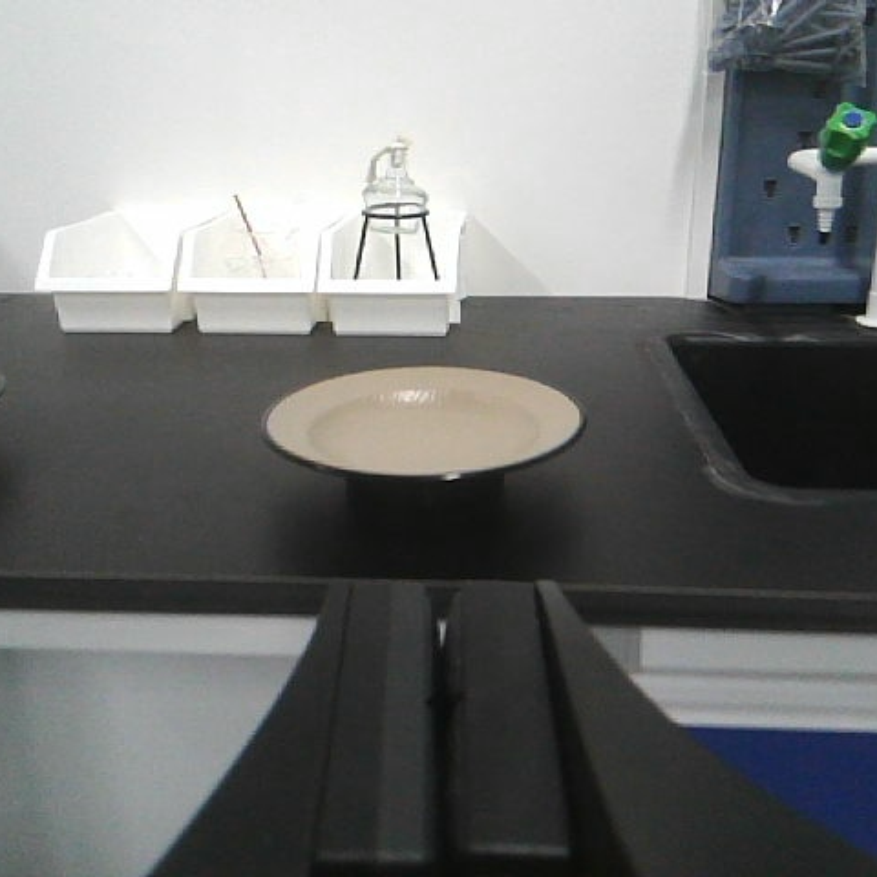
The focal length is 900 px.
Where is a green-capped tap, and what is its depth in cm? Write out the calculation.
Location: (845, 136)
Endpoints: (824, 127), (863, 147)
Span in the image = √((863 - 824)² + (147 - 127)²) = 44 px
True span ≈ 3.7 cm
Depth = focal length · true span / span in the image = 900 · 3.7 / 44 = 75.7 cm
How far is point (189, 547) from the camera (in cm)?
55.5
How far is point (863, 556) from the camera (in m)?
0.53
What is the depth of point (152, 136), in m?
1.18
